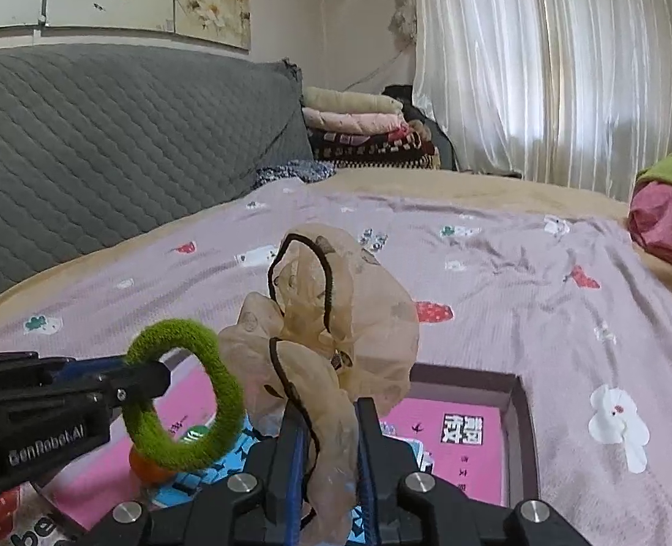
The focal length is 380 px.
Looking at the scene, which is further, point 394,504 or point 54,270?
point 54,270

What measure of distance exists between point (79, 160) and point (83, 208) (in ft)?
0.395

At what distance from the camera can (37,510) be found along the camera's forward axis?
0.163m

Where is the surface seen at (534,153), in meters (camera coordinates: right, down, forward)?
(1.394, -0.875, 2.306)

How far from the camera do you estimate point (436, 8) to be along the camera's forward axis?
2129 mm

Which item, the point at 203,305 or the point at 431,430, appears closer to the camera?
the point at 431,430

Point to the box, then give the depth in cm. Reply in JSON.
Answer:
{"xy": [458, 378], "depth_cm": 28.2}

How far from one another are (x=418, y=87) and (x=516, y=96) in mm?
692

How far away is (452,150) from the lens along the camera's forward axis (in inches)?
95.91

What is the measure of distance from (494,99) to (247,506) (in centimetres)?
278.3

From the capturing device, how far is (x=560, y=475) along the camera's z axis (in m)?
0.196

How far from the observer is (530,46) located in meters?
2.019

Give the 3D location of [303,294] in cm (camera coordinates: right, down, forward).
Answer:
(-1.1, 0.7, 12.5)

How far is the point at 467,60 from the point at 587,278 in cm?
236.0

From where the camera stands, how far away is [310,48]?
235.5 centimetres

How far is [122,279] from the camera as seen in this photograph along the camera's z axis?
561mm

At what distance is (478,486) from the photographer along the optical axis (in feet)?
0.647

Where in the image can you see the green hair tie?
(185, 400)

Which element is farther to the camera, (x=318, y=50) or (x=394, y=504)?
(x=318, y=50)
